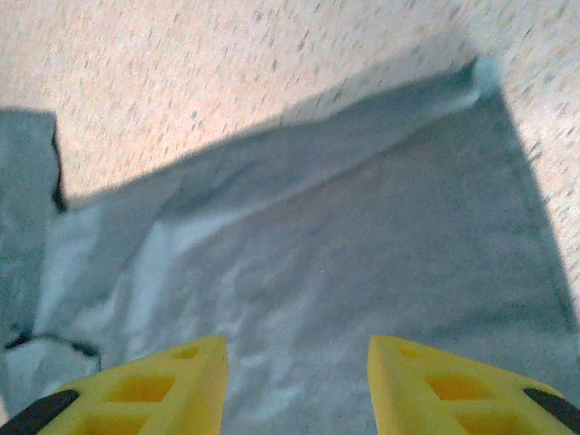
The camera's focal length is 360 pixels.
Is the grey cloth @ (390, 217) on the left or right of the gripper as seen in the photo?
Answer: I'm going with right.
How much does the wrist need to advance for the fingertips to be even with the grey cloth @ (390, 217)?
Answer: Something like 10.6 centimetres.
